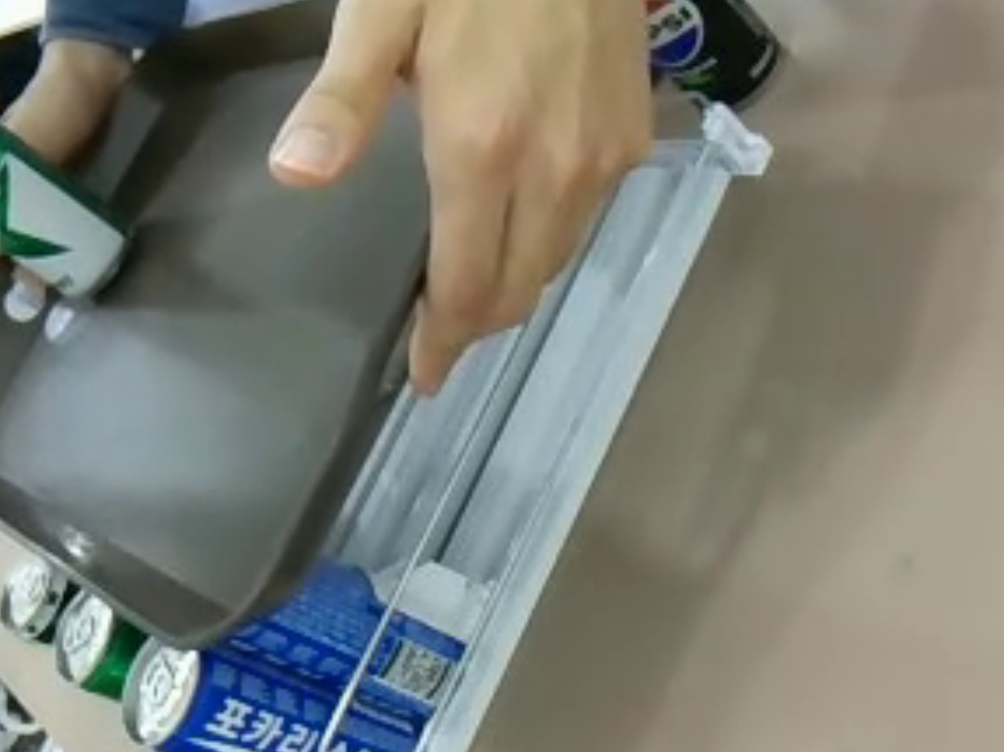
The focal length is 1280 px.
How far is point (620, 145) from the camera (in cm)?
40.4
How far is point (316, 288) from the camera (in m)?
0.525
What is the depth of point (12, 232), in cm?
59.2
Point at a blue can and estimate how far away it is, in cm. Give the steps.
Position in the image: (316, 641)
Opposite edges: (327, 688), (370, 581)
Size in the image = √((370 - 327)² + (688 - 581)²) = 115 px
Physical size ≈ 4.9 cm
Distance from the camera = focal length × physical size / size in the image = 1280 × 4.9 / 115 = 54.5 cm
